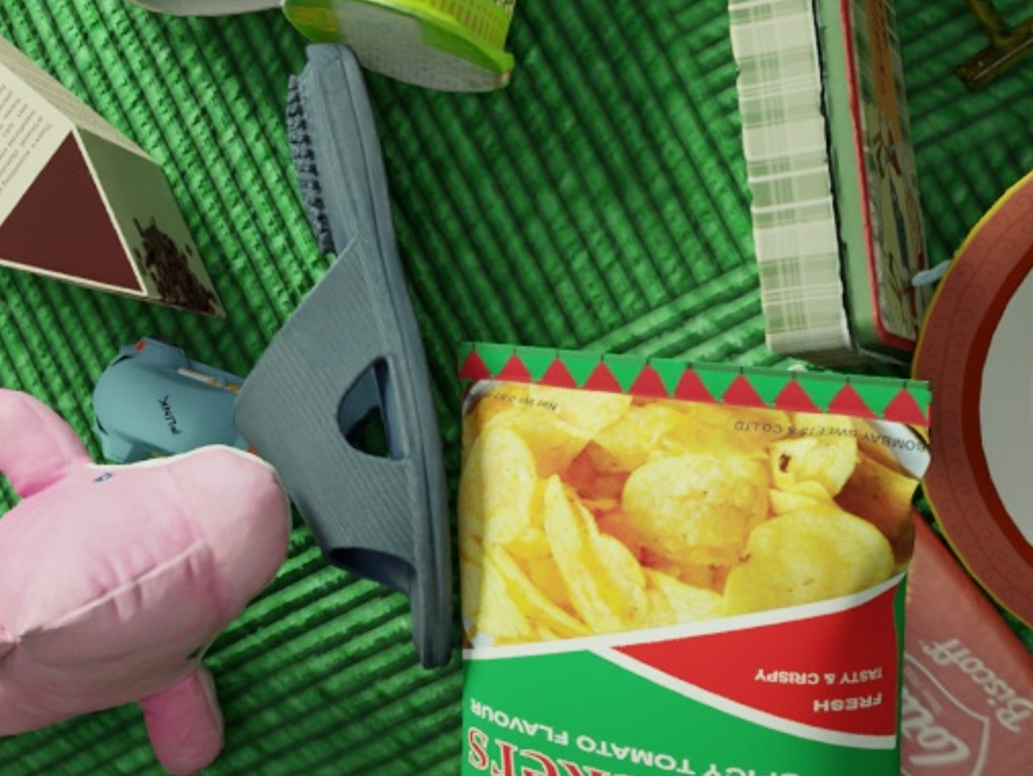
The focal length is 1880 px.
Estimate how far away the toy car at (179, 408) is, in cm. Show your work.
Edge pixels: (91, 398), (238, 398)
Actual size ~ 6.4 cm
Size in pixels = 238 - 91 = 147 px
Distance from the camera = focal length * actual size / size in pixels = 1880 * 6.4 / 147 = 81.9 cm
